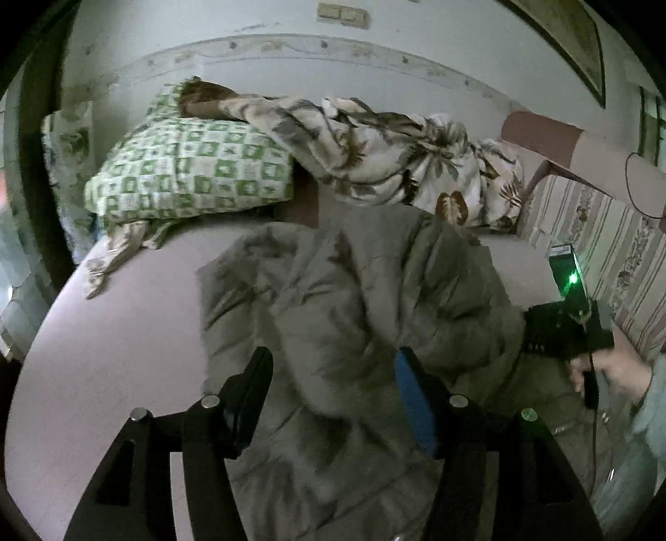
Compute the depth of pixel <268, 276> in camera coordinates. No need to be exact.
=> The distance between the lens and pixel <268, 276> is 31 centimetres.
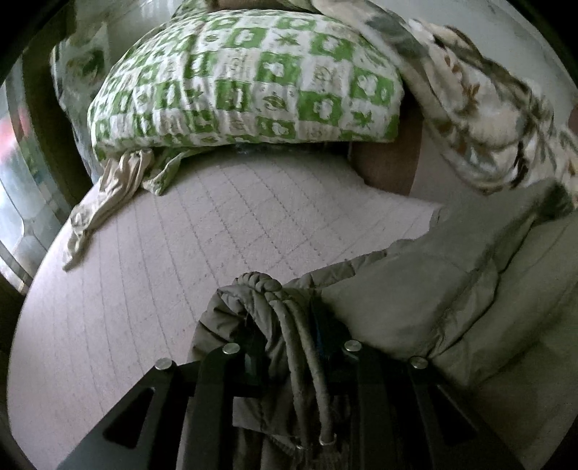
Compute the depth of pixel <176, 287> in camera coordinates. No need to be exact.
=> The distance between the lens and pixel <176, 287> is 19 centimetres.
